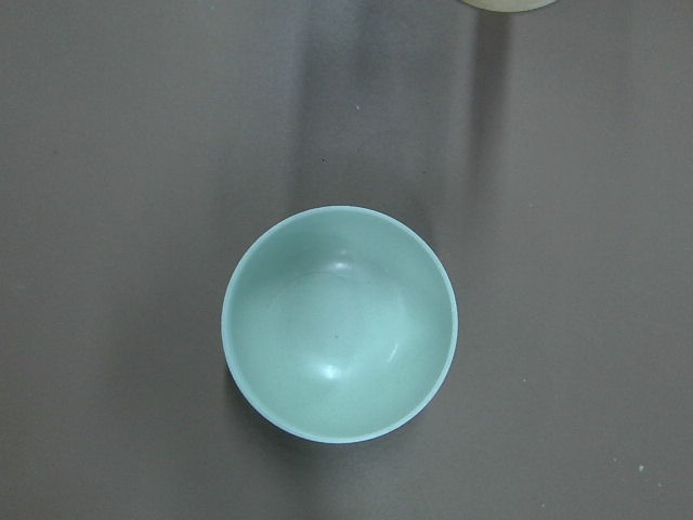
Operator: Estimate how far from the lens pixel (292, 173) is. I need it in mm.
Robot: 347 mm
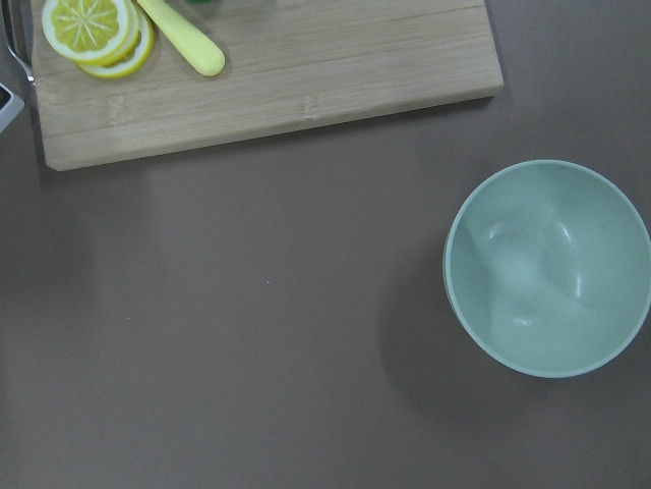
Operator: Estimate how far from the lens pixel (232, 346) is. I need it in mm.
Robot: 330 mm
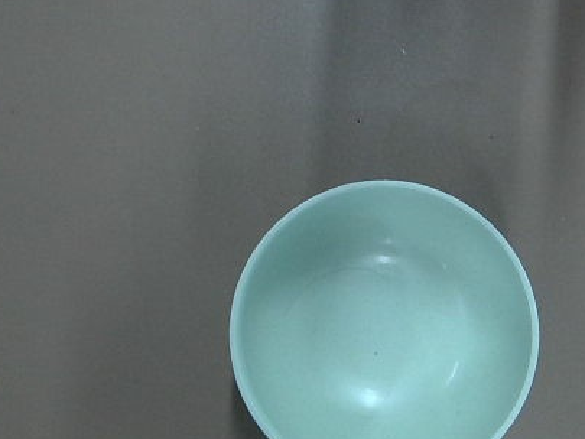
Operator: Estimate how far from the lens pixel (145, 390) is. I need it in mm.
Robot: 347 mm
